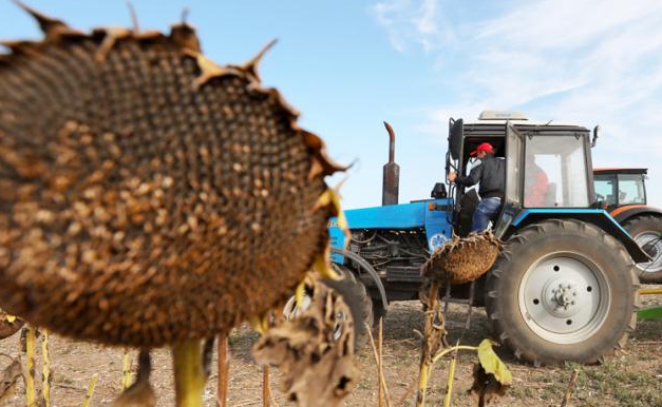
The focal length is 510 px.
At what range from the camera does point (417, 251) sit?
6.86m

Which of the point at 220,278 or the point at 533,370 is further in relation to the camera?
the point at 533,370

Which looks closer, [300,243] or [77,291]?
[77,291]

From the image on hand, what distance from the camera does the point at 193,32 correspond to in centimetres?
73

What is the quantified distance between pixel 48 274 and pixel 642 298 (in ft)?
35.5

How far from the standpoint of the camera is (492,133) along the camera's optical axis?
20.6 feet

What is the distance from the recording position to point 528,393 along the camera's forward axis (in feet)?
14.9

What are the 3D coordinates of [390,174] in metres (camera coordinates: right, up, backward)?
(0.81, 0.40, -7.06)

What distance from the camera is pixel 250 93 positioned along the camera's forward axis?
764mm

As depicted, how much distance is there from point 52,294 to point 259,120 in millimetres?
364

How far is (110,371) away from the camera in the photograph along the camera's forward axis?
527cm

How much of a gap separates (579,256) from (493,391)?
13.6ft

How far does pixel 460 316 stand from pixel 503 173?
3178mm

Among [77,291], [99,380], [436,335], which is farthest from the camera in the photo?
[99,380]

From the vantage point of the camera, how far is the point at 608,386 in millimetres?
4679

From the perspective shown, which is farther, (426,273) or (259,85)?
(426,273)

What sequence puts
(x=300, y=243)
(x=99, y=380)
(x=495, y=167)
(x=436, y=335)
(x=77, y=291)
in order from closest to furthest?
(x=77, y=291)
(x=300, y=243)
(x=436, y=335)
(x=99, y=380)
(x=495, y=167)

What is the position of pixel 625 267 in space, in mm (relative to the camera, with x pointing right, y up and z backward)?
(3197, -694, -5610)

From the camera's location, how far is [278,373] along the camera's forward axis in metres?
5.53

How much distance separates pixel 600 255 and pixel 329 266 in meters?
5.52

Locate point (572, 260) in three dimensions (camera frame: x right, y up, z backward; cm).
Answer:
(268, -64, -573)

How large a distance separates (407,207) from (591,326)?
2583 mm

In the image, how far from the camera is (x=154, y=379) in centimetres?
511
